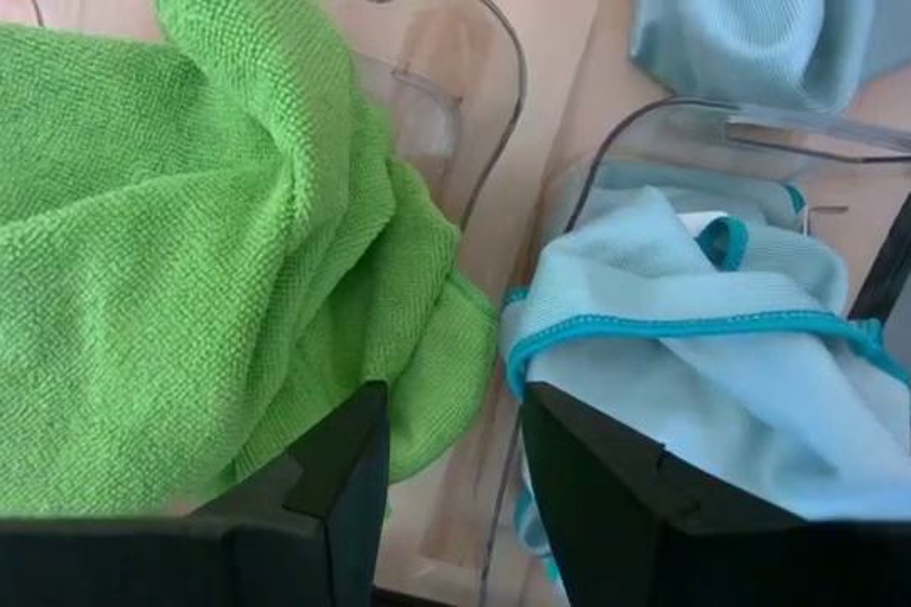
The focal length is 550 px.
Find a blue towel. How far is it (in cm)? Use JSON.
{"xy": [679, 322], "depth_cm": 15.8}
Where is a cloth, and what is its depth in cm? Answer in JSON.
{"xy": [780, 53], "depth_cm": 20.1}
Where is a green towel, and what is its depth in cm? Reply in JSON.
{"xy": [188, 272], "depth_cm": 14.6}
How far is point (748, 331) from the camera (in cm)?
15.4
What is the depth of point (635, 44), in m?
0.266
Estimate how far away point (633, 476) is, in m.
0.067
